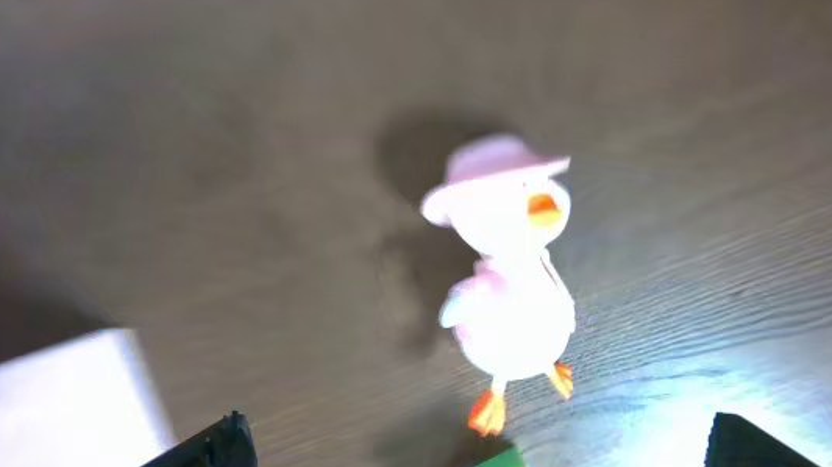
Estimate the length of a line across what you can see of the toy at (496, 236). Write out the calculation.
Physical span ≈ 12.2 cm
Endpoints: (493, 136), (504, 419)
Span in pixels = sqrt((504 - 493)^2 + (419 - 136)^2) = 283 px
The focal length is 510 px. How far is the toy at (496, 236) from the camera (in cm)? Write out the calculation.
Distance = focal length * physical span / span in pixels = 510 * 12.2 / 283 = 22.0 cm
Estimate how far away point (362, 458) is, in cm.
25.5
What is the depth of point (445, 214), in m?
0.219
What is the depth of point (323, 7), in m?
0.240
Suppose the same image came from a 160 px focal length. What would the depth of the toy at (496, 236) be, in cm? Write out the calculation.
Distance = focal length * physical span / span in pixels = 160 * 12.2 / 283 = 6.9 cm
